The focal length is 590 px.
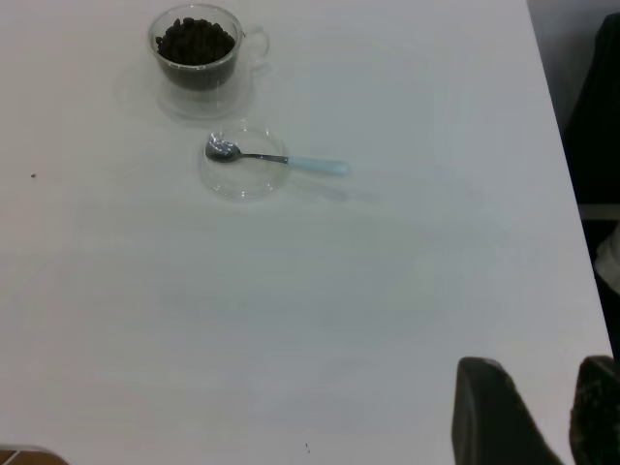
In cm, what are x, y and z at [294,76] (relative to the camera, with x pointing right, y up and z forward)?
(-1.0, 17.1, 62.3)

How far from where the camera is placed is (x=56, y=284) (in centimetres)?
49.2

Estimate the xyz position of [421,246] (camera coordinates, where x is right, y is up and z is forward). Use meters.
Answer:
(0.105, -0.008, 0.527)

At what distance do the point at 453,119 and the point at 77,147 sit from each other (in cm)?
37.1

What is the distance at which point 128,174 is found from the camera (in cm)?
55.0

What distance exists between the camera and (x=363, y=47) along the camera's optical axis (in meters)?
0.649

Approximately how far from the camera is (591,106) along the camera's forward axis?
896 millimetres

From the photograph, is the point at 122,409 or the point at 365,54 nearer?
the point at 122,409

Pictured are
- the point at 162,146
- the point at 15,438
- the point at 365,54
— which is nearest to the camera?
the point at 15,438

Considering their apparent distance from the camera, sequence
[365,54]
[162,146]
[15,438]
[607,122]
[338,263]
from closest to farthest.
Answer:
[15,438]
[338,263]
[162,146]
[365,54]
[607,122]

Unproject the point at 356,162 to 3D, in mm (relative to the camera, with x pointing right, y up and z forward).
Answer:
(51, 73, 570)

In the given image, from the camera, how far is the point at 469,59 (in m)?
0.647

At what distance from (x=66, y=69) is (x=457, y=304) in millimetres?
453

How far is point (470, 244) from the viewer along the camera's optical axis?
53.0cm

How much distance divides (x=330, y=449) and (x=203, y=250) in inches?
7.75

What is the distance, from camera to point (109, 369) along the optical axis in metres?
0.459

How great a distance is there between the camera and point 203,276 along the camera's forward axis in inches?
19.77

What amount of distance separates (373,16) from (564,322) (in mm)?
393

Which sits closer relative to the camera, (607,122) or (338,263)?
(338,263)

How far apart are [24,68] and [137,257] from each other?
258 mm

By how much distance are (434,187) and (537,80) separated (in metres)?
0.189

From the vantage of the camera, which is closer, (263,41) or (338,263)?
(338,263)

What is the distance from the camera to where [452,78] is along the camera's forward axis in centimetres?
63.1
